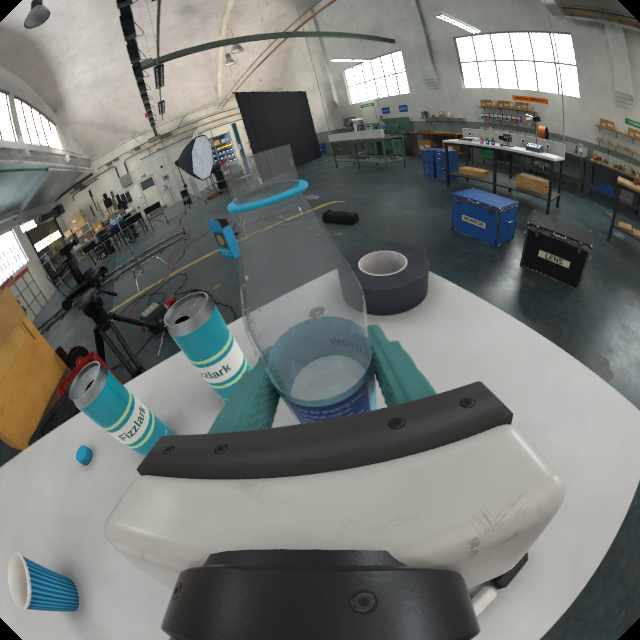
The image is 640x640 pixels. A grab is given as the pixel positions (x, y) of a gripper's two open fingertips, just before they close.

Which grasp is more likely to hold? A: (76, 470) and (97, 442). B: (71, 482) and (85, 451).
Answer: A

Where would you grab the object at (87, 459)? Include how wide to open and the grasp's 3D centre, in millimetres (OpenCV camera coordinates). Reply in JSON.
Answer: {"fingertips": [[80, 469], [92, 443]], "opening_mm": 54, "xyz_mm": [-387, 227, 272]}

